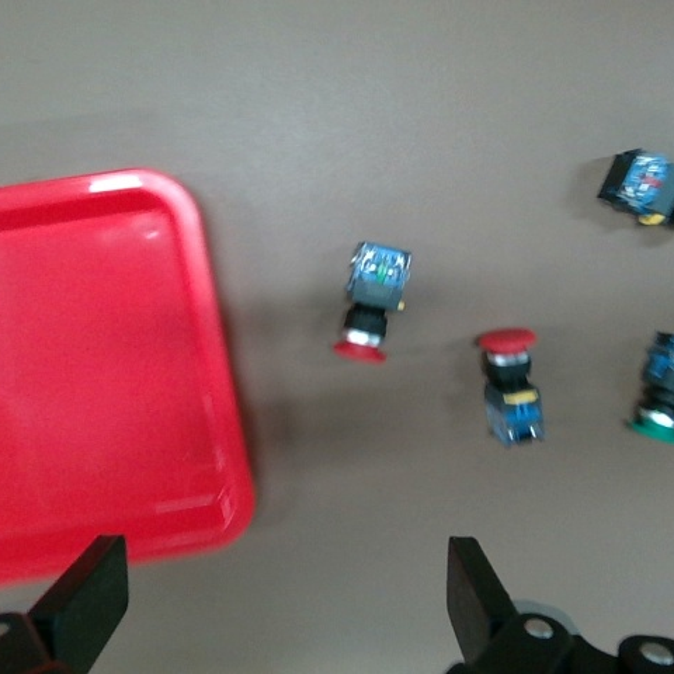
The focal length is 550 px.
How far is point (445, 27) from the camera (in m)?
0.351
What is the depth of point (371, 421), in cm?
40.8
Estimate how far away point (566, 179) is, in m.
0.379
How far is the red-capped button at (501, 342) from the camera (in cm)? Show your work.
True span ≈ 3.9 cm
Opposite edges: (479, 345), (535, 338)
Apparent span = √((535 - 479)² + (345 - 338)²) = 56 px
Depth = focal length × true span / apparent span = 550 × 3.9 / 56 = 38.3 cm
